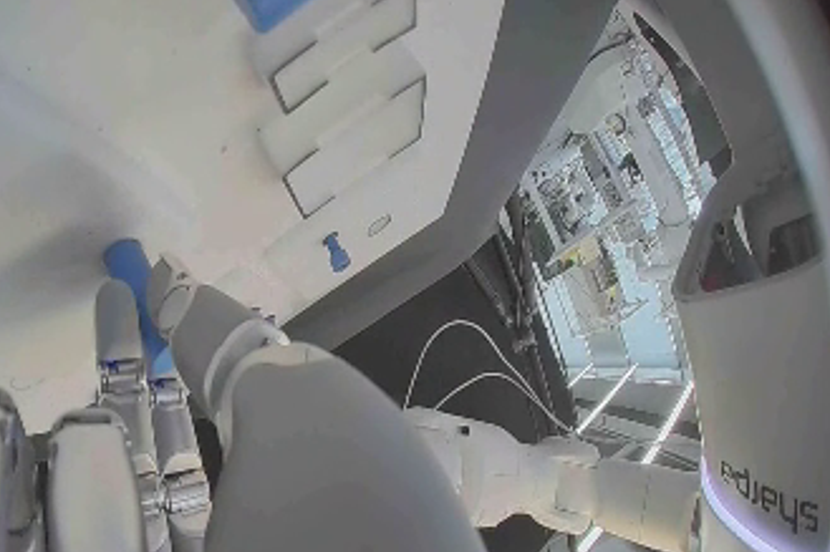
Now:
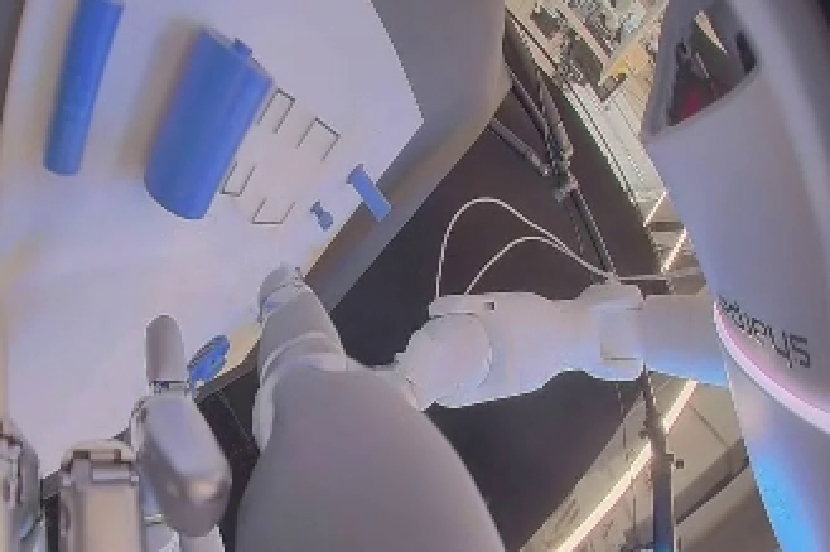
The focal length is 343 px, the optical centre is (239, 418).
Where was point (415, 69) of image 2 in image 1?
[473, 143]
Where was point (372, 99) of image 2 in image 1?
[435, 142]
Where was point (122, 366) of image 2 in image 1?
[15, 335]
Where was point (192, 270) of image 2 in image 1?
[166, 226]
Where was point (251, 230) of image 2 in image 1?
[258, 217]
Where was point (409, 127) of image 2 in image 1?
[432, 211]
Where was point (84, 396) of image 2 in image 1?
out of view
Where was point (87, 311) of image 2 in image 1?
out of view
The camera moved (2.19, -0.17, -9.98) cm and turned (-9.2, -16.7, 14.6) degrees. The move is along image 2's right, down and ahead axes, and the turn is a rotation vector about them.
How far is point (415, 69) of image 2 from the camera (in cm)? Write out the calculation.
In image 1: (473, 143)
Lens distortion: too large to triangulate
Depth by eye ≈ 20.6 cm
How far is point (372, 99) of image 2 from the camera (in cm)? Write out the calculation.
In image 1: (435, 142)
Lens distortion: too large to triangulate
Depth by eye ≈ 20.6 cm
